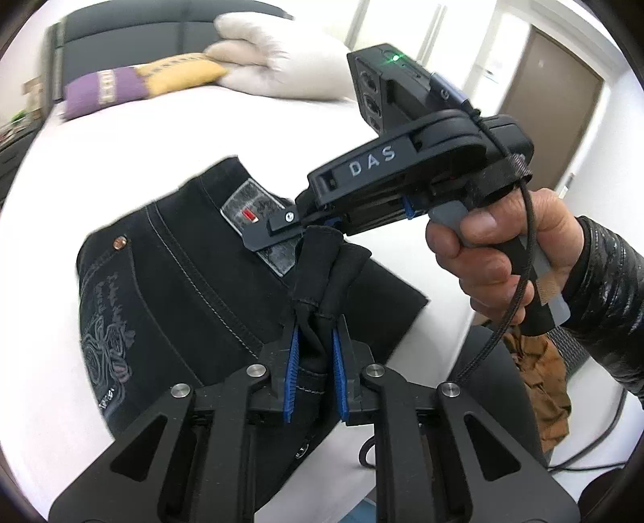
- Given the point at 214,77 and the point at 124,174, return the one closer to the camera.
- the point at 124,174
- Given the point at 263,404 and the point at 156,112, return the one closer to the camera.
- the point at 263,404
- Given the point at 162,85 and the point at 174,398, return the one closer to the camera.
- the point at 174,398
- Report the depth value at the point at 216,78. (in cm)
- 109.5 cm
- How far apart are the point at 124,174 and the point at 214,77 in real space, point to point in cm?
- 116.8 cm
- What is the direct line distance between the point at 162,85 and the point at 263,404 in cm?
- 149.2 cm
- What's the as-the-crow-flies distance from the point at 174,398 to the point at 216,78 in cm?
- 160.5 cm
